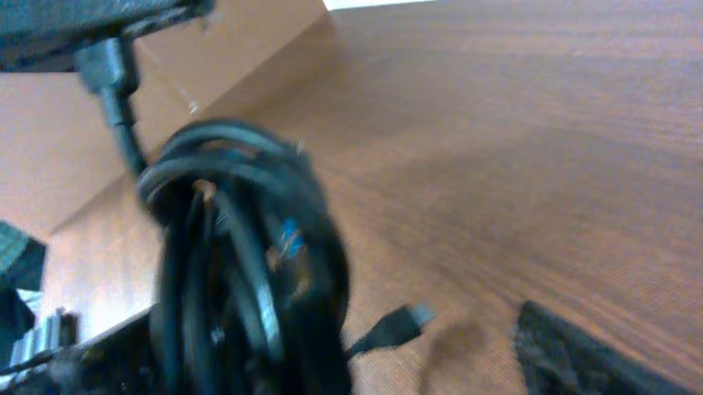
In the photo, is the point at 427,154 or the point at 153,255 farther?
the point at 153,255

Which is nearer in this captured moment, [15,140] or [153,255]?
[153,255]

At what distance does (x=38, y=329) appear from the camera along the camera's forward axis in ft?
1.450

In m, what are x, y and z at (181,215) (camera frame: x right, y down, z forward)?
(-0.046, 0.005, 0.098)

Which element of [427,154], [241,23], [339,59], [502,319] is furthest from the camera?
[241,23]

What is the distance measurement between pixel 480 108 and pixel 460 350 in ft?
0.837

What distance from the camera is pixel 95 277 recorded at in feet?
1.668

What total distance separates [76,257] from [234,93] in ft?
1.436

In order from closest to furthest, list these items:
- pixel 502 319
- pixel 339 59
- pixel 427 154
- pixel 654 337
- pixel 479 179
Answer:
1. pixel 654 337
2. pixel 502 319
3. pixel 479 179
4. pixel 427 154
5. pixel 339 59

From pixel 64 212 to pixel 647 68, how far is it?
96.0 cm

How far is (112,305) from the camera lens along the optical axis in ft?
1.441

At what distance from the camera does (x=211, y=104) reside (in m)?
0.814

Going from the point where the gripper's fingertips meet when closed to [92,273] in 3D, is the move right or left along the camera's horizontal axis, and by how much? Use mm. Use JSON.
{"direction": "left", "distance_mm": 376}

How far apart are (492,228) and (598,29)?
0.279m

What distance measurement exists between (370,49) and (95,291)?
1.833 ft

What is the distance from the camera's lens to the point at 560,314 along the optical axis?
213 mm

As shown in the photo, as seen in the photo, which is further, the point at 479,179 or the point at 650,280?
the point at 479,179

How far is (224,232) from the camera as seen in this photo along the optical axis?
0.319 ft

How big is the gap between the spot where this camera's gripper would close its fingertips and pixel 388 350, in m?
0.170

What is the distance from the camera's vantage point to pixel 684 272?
0.199 m

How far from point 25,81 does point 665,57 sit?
91.8cm

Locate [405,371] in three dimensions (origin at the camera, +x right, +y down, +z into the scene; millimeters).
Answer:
(37, 114, 231)

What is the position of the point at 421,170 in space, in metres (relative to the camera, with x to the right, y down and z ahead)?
(0.072, -0.025, 0.353)

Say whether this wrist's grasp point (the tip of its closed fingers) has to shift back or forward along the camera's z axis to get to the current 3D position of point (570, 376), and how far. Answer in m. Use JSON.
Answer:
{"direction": "back", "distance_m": 0.028}

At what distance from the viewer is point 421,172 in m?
0.352

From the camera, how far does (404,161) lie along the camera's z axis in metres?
0.373

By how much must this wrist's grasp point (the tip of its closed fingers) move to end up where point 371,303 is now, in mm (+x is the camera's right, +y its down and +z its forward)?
(18, 49, 182)
